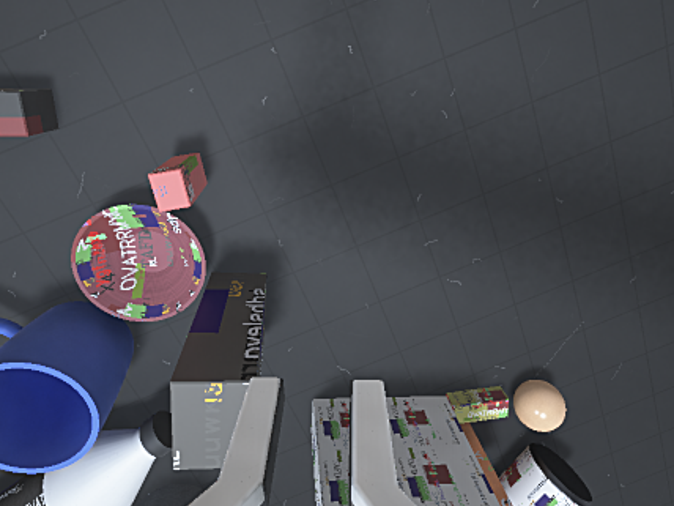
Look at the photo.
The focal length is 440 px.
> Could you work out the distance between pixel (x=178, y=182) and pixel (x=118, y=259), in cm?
Roughly 10 cm.
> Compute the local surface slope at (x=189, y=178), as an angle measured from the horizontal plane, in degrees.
Roughly 89 degrees.
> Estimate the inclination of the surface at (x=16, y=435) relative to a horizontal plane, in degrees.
Roughly 89 degrees.
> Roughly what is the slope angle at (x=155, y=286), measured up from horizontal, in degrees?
Roughly 43 degrees.
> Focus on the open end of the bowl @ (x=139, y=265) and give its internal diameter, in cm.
Roughly 8 cm.
